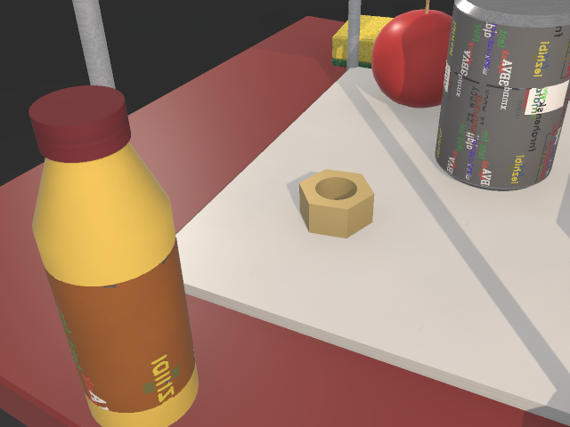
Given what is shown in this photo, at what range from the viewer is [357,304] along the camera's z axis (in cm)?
31.5

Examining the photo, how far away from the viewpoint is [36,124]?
0.640 feet

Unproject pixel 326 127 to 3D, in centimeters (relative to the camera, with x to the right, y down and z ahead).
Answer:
(3.1, -6.4, 47.0)

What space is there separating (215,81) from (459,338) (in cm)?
35.2

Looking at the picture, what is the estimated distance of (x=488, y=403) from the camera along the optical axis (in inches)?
10.74

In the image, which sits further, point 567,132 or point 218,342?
point 567,132

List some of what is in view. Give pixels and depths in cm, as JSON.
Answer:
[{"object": "bottle", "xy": [112, 261], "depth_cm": 21.2}]

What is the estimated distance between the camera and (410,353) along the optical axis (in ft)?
0.943

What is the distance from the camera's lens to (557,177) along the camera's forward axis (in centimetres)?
40.6

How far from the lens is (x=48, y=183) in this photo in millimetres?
207

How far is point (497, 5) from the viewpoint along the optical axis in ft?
1.134

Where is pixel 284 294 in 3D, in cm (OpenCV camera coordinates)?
(0.0, 4.2, 32.2)

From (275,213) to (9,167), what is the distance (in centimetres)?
208.5

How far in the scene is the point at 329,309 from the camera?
12.30 inches

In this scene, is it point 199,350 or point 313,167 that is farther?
point 313,167

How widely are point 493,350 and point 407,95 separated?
232 millimetres

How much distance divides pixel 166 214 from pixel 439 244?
7.16 inches

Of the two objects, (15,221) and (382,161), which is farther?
(382,161)
